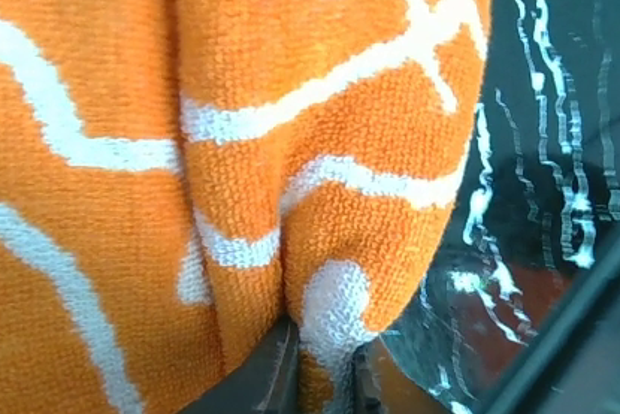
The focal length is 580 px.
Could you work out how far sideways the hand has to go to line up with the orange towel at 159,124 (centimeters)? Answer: 3.2 cm to the left.
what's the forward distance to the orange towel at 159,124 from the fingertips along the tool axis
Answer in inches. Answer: I'd say 0.5 in.
